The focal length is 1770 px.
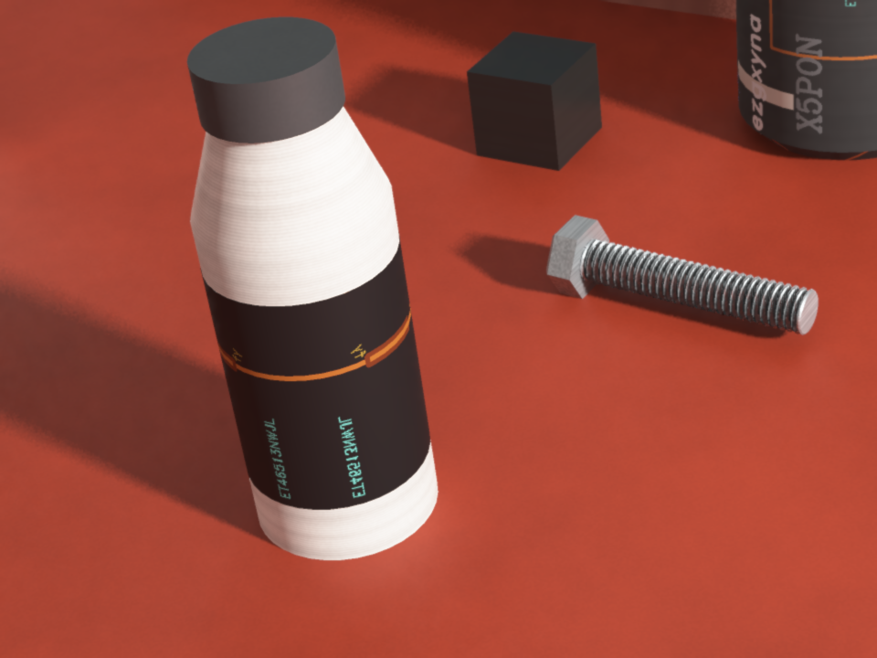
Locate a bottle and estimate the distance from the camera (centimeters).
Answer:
(308, 294), 36.1 centimeters

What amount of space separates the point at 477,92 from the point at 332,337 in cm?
18.6

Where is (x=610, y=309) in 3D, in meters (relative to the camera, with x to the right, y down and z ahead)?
(0.046, -0.005, 0.471)

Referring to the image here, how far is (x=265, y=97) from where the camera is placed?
1.125 feet

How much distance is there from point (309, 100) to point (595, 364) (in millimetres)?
135

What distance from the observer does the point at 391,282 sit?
37.3 centimetres

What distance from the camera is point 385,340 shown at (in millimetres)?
377

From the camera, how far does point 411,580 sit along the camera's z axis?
15.46 inches

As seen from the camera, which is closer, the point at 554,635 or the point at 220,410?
the point at 554,635

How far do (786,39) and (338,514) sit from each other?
20.3cm

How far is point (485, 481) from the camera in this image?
41.8 centimetres

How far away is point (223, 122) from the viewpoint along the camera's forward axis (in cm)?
34.8

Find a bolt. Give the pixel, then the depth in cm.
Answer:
[672, 280], 45.6 cm

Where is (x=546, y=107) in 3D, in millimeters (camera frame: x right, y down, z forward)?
(32, -66, 524)

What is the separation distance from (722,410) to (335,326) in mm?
112

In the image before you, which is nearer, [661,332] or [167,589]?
[167,589]

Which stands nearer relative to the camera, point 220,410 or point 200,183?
point 200,183

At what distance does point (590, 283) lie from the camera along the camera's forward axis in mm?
479

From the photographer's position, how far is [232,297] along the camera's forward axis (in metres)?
0.366
